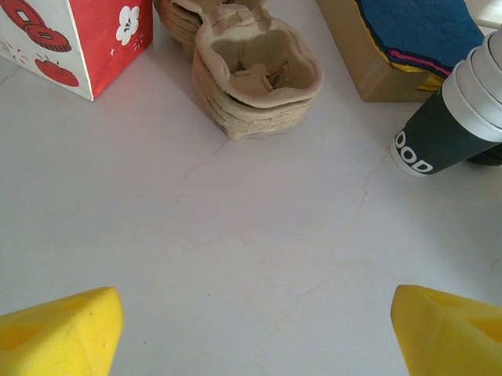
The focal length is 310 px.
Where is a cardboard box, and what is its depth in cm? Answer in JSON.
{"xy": [357, 55], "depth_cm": 39.1}
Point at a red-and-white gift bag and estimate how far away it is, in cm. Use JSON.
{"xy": [74, 40], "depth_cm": 23.4}
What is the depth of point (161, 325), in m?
0.229
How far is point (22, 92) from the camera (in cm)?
28.1
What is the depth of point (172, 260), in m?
0.252
